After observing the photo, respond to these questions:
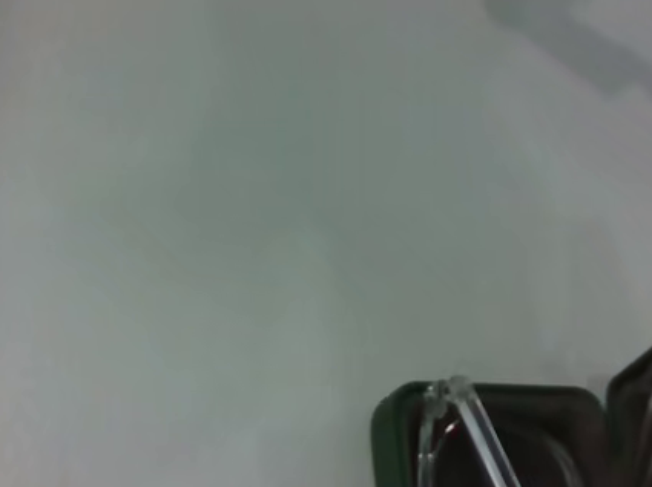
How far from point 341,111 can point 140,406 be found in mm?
116

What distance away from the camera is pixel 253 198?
0.27 metres

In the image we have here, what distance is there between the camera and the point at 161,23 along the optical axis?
28.5 centimetres

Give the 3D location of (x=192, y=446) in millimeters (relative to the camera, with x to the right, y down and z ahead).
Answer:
(-33, 51, 229)

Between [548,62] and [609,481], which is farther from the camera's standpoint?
[548,62]

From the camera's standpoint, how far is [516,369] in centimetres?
27.1

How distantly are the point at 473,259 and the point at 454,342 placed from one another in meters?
0.03

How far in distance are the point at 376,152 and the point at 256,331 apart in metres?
0.07

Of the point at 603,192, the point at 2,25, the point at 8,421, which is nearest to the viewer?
the point at 8,421

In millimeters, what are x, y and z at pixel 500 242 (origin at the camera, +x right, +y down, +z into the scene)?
(54, 0, 292)

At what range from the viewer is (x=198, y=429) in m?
0.23

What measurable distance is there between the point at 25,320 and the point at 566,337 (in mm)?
158

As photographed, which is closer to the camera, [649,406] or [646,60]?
[649,406]

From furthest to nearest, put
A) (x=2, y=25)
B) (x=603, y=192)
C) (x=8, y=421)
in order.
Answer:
(x=603, y=192), (x=2, y=25), (x=8, y=421)

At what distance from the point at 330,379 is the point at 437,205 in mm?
71

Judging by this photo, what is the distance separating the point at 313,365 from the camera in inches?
9.84

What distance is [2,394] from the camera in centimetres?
21.9

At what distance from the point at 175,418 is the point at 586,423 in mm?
111

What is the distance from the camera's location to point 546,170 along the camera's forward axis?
0.31m

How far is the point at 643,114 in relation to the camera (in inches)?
13.49

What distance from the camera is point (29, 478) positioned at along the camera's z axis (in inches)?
8.38

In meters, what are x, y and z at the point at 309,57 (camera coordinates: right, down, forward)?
(-0.005, -0.059, 0.299)

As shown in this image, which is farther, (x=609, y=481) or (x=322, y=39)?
(x=322, y=39)
